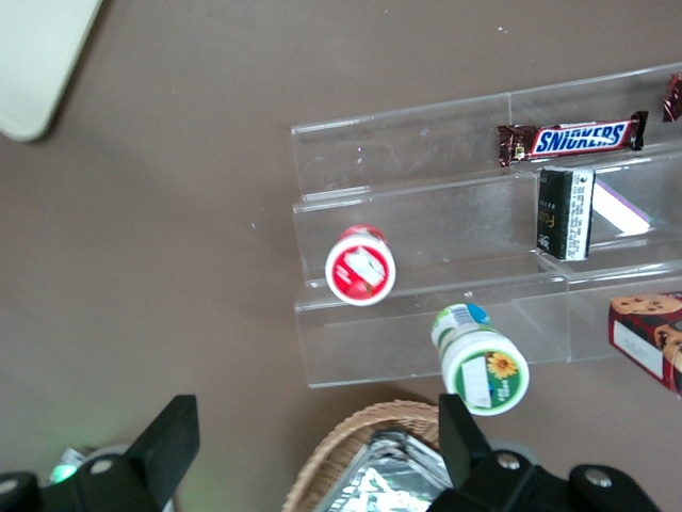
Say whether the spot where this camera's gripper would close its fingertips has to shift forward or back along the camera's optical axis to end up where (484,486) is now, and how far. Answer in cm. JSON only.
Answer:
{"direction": "back", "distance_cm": 6.9}

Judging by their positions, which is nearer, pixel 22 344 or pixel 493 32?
pixel 493 32

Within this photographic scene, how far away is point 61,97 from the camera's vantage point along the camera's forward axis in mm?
470

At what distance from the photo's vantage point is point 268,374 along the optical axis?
0.533m

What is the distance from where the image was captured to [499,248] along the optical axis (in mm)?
401

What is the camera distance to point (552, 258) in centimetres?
37.4

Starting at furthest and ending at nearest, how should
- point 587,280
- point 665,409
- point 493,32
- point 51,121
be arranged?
point 665,409 > point 51,121 > point 493,32 > point 587,280

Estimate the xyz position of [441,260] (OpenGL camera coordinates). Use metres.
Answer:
(0.095, -0.004, -0.408)

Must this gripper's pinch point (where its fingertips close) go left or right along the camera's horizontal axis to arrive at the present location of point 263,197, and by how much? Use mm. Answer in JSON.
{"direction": "left", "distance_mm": 87}

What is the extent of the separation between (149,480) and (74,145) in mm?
502

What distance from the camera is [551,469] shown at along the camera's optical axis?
0.539m

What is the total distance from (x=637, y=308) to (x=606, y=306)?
0.094ft

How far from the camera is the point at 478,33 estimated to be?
434 millimetres

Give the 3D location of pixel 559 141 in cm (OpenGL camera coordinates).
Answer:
(21.4, 11.5, -40.8)

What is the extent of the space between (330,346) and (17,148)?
1.478 ft

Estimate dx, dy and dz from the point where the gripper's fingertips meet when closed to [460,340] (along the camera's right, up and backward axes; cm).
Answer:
(8.8, -0.4, -12.5)

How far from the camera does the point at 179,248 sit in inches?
19.80

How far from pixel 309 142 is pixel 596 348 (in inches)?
13.83

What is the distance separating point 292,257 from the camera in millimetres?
498

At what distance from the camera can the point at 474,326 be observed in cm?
29.5

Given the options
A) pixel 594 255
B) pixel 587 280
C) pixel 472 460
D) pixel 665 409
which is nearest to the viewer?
pixel 472 460

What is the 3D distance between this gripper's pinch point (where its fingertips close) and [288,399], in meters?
0.413

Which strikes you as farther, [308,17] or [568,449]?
[568,449]

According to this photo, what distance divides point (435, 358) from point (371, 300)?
0.086m

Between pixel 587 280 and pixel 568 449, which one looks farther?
pixel 568 449

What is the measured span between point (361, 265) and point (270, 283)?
0.215 meters

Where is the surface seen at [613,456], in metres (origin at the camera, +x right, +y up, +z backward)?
(0.348, -0.260, -0.530)
